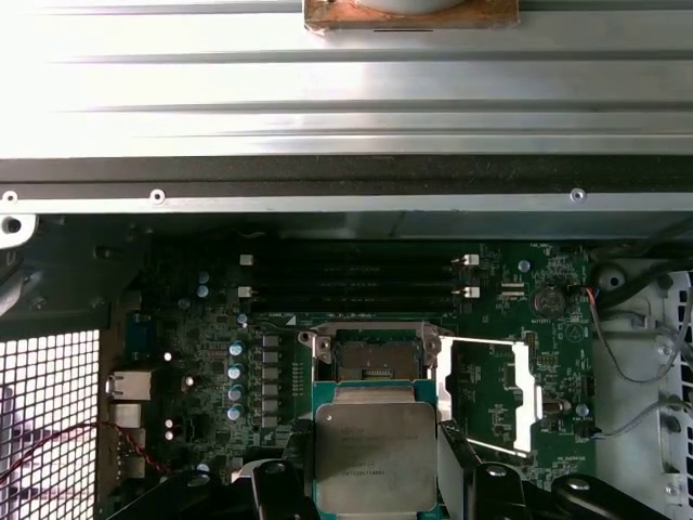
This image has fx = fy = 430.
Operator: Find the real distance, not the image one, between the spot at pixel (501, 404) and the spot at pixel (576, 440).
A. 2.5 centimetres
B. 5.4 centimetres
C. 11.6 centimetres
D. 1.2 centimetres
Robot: B
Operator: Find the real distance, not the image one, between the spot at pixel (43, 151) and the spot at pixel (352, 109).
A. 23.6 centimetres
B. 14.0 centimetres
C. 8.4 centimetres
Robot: A
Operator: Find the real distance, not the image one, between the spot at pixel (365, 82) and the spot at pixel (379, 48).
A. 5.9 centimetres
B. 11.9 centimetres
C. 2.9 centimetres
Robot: C
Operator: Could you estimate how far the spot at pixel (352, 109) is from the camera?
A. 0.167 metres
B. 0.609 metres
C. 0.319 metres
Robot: C
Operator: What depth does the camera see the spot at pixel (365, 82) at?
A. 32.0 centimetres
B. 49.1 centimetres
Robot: A
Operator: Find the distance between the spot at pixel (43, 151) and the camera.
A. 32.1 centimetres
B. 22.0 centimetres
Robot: A
